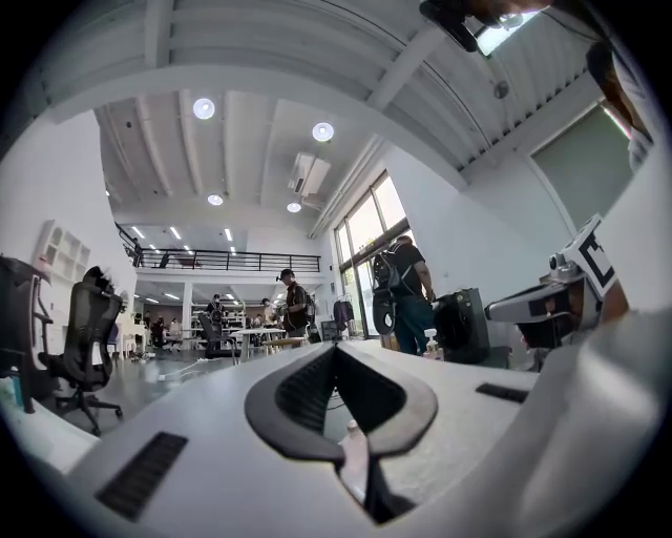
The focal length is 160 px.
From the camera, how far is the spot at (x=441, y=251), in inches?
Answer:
From the viewpoint of this photo, the spot at (x=441, y=251) is 98.2 in away.
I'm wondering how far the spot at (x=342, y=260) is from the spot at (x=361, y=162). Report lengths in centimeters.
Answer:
Measured point to point, the spot at (x=361, y=162) and the spot at (x=342, y=260) are 363.4 cm apart.
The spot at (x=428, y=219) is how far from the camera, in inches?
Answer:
Along the camera's viewing axis, the spot at (x=428, y=219) is 106.4 in out.
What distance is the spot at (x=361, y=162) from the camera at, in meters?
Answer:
The depth of the spot at (x=361, y=162) is 4.176 m.
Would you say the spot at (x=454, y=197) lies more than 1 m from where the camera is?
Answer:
Yes.
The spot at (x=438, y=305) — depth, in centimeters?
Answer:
The estimated depth of the spot at (x=438, y=305) from the camera is 185.7 cm.
